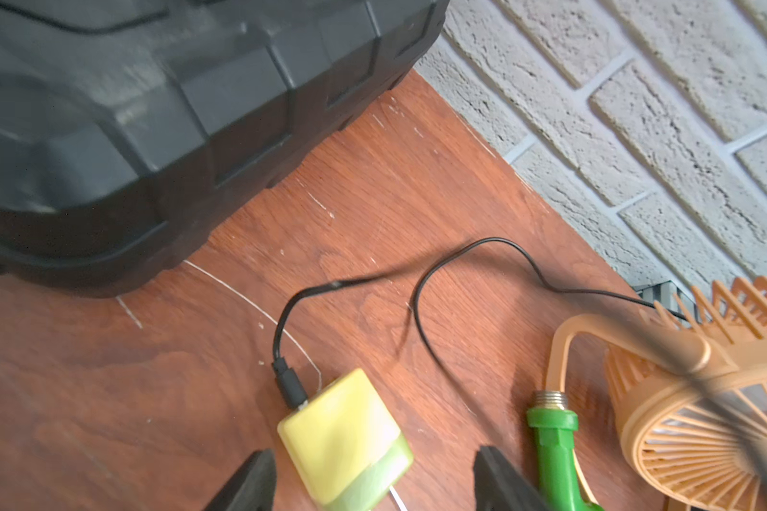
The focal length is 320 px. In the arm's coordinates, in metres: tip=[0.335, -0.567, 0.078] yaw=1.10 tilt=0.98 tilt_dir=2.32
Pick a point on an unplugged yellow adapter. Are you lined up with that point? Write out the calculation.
Unplugged yellow adapter: pixel (342, 428)
Going straight down, the gripper lands at: (335, 447)
Error right in the picture: about 0.004 m
Error up in the picture: about 0.006 m
Picture right, in the arm's axes = (cos(yaw), sin(yaw)) = (cos(1.10), sin(1.10)) = (0.454, 0.891)
Picture up, in the arm's axes = (-sin(yaw), cos(yaw)) = (-0.891, 0.454)
Move = error right * picture right + error up * picture up = 0.004 * (0.454, 0.891) + 0.006 * (-0.891, 0.454) = (-0.004, 0.006) m
Target = tip + move = (0.335, -0.567) + (-0.004, 0.006) = (0.331, -0.561) m
Distance to move = sqrt((-0.004)^2 + 0.006^2) = 0.007 m
Lined up (within 0.02 m)? 0.007 < 0.02, so yes
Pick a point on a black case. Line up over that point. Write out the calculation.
Black case: pixel (122, 104)
Going straight down, the gripper lands at: (335, 447)
Error right in the picture: about -0.080 m
Error up in the picture: about 0.078 m
Picture right, in the arm's axes = (cos(yaw), sin(yaw)) = (cos(1.10), sin(1.10)) = (0.454, 0.891)
Picture up, in the arm's axes = (-sin(yaw), cos(yaw)) = (-0.891, 0.454)
Move = error right * picture right + error up * picture up = -0.080 * (0.454, 0.891) + 0.078 * (-0.891, 0.454) = (-0.106, -0.036) m
Target = tip + move = (0.335, -0.567) + (-0.106, -0.036) = (0.229, -0.603) m
Distance to move = sqrt((-0.106)^2 + (-0.036)^2) = 0.112 m
Lined up to begin with (within 0.02 m)? 0.112 >= 0.02, so no
